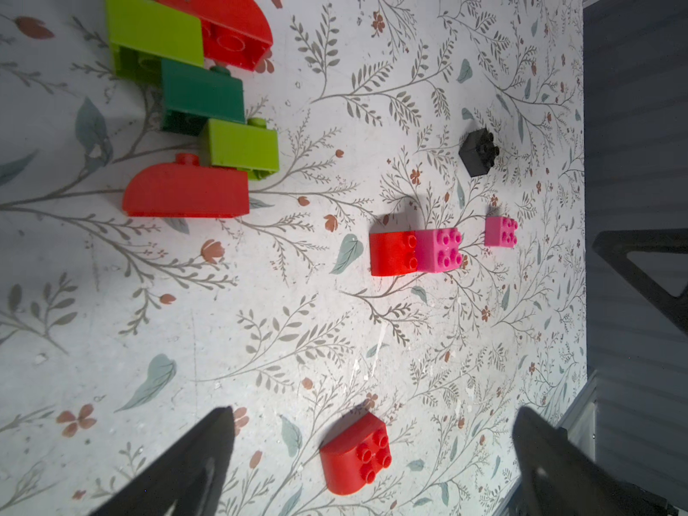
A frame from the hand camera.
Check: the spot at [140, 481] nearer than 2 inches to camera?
No.
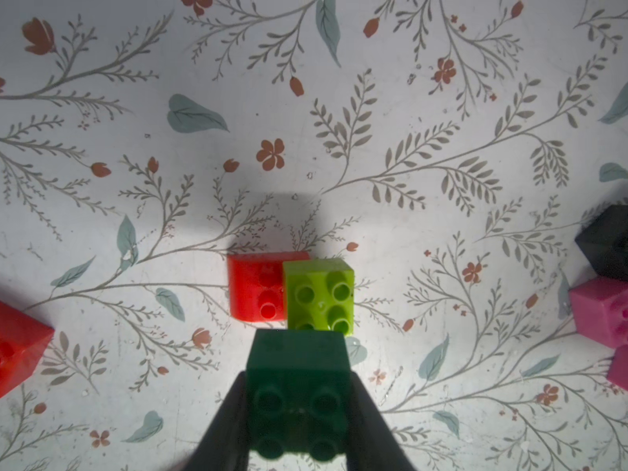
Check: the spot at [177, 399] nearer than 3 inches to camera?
No.
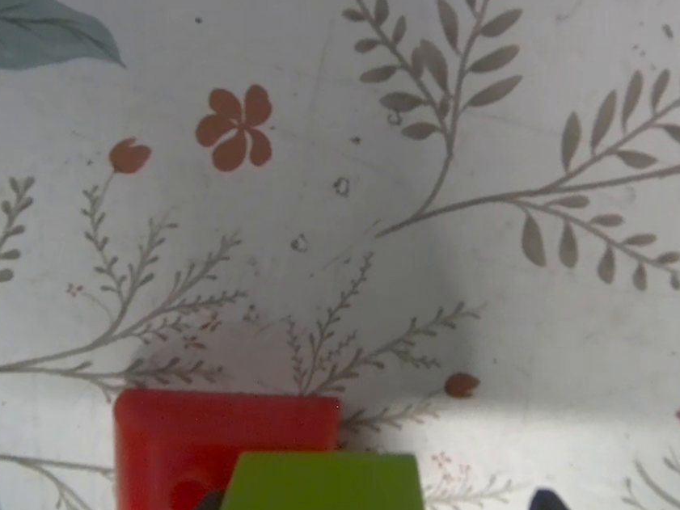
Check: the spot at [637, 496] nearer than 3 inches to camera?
No.
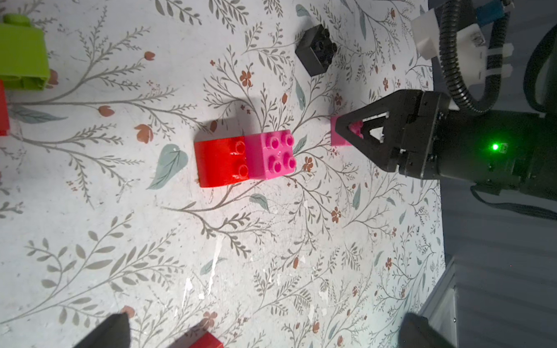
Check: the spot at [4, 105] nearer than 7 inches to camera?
Yes.
